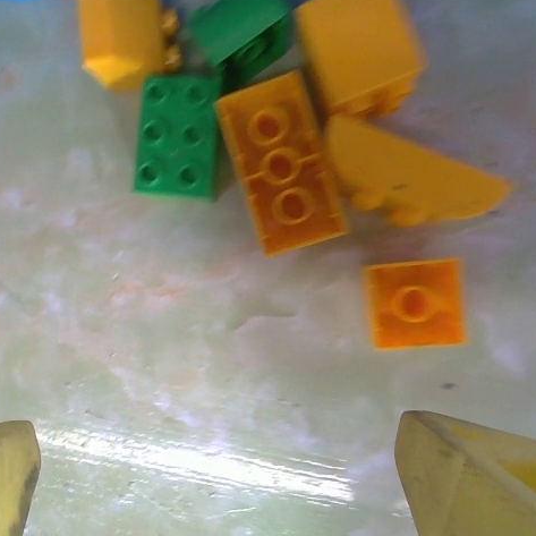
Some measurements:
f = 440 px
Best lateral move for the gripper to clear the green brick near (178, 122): right.
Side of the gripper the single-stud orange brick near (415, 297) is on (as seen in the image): right
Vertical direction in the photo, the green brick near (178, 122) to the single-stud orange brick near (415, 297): down.
